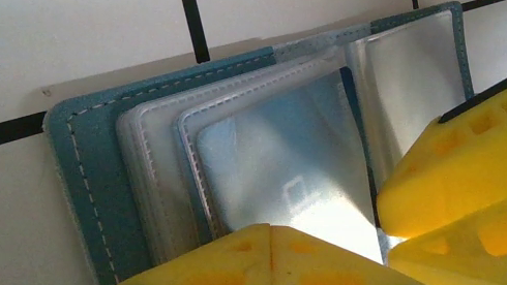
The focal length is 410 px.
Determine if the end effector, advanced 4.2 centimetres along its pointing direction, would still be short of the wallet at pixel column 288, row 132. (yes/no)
no

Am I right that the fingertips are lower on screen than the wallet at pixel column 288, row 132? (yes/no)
yes

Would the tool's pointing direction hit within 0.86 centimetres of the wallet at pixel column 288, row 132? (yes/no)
no

